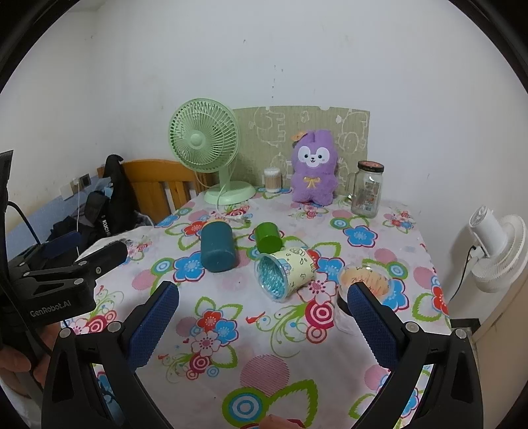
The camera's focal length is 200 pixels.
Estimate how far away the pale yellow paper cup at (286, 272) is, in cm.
29.1
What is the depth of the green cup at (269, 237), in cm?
37.5
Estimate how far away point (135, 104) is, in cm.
71.0
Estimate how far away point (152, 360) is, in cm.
20.5
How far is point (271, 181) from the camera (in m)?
0.658
